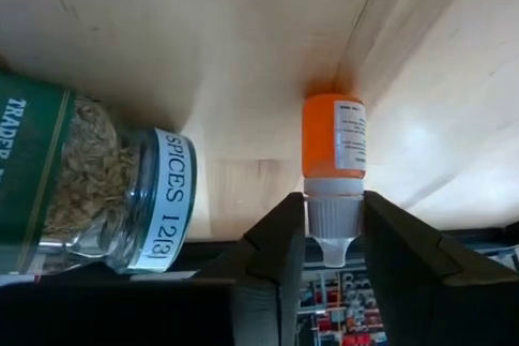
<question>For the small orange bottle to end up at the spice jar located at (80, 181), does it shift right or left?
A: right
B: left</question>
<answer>B: left</answer>
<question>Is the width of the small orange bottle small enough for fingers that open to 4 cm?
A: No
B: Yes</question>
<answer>B: Yes</answer>
